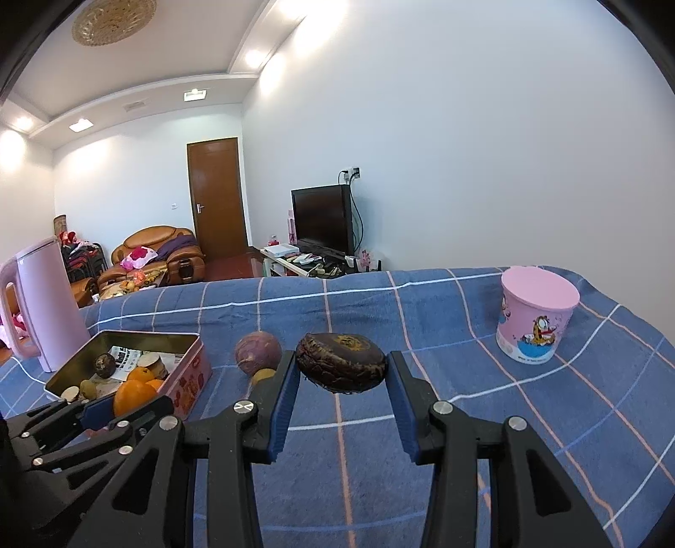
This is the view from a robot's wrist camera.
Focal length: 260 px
Q1. Please tell me the depth of the orange at (132, 393) as seen from the camera.
A1. 4.4 inches

Q2. What is the longest measurement of the dark wrinkled fruit at (345, 364)?
A2. 1.5 inches

Q3. Tell me: the blue cloth at (343, 484) or the television at (322, 210), which is nearer the camera?
A3. the blue cloth

Q4. Distance of the blue cloth at (343, 484) relative to the pink tub at (540, 301)?
A4. 9.4 inches

